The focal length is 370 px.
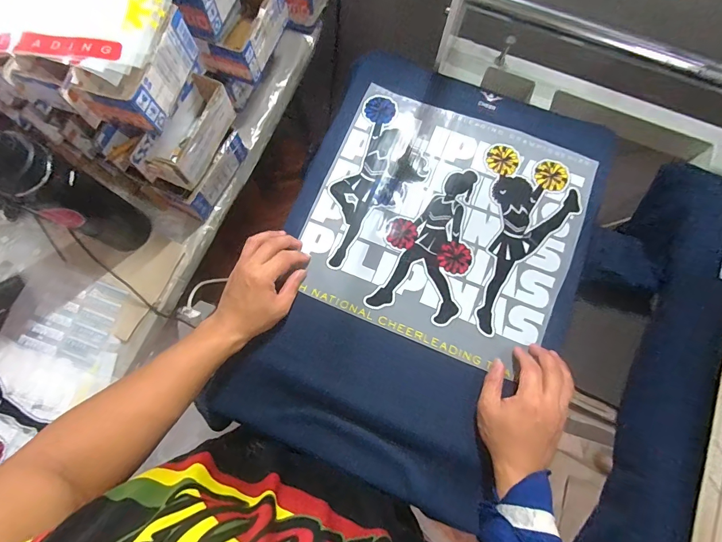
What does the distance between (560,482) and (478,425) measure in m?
1.08

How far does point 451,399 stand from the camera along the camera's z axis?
0.49 m

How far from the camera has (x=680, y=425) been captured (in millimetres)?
487

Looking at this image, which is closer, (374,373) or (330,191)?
(374,373)

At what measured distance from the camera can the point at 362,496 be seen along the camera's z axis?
0.39m

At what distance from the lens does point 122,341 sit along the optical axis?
62.1 cm

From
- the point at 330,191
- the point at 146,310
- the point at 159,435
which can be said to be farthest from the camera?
the point at 146,310

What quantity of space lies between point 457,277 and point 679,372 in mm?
320

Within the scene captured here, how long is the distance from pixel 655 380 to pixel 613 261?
20.4cm

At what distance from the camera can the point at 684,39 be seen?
756 millimetres

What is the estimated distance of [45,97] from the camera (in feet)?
1.67

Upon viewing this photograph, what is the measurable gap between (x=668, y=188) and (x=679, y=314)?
0.725 ft

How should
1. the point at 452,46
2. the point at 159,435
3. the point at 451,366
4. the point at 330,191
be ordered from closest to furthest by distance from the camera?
1. the point at 159,435
2. the point at 451,366
3. the point at 330,191
4. the point at 452,46

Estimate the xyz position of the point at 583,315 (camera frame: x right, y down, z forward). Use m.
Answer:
(0.391, 0.078, 0.667)

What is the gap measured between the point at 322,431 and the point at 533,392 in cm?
26.2

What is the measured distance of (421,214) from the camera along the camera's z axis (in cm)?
54.7

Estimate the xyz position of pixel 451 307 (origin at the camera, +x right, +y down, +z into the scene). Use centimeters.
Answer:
(12.3, 4.9, 51.2)

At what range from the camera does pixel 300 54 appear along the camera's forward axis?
78.3 centimetres

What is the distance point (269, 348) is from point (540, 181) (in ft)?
1.51

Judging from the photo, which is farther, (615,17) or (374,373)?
(615,17)

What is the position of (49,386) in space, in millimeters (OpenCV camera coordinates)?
(-514, 190, 597)

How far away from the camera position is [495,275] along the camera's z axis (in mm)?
527

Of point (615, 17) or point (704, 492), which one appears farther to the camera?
point (615, 17)
